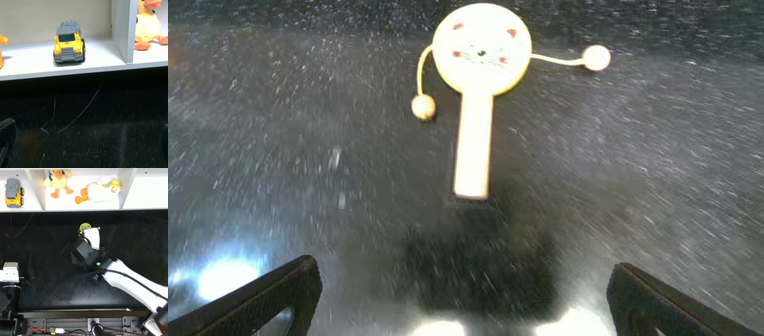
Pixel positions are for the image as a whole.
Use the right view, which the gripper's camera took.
Query: Need the farther of the surface at (284, 295) and the surface at (682, 136) from the camera. Answer in a sentence.
Result: My answer is the surface at (682, 136).
Query: Tell me: the surface at (657, 306) or the surface at (626, 231), which is nearer the camera? Tell me briefly.
Result: Closer: the surface at (657, 306)
Query: The surface at (593, 190) to the surface at (284, 295), how far? Tell me briefly.
Result: Around 164 millimeters, point to point.
Query: In this photo, does the surface at (231, 300) lie less than 30 millimeters from the point the shot was taken from? Reply YES or NO.
Result: NO
Query: Camera-to-surface at (294, 271) range? Tell me briefly.
Result: Around 82 millimeters.
Query: In this photo, does the surface at (593, 190) lie less than 400 millimeters from the point the shot was taken from? Reply YES or NO.
Result: YES
Query: If you measured straight from the surface at (626, 231) to the surface at (231, 300) with a ruler, what would you get? Answer in a sentence.
Result: The distance is about 185 millimeters.
Query: What is the distance between the surface at (682, 136) and the surface at (294, 271), measured point to point? Answer in a sentence.
Result: I get 212 millimeters.
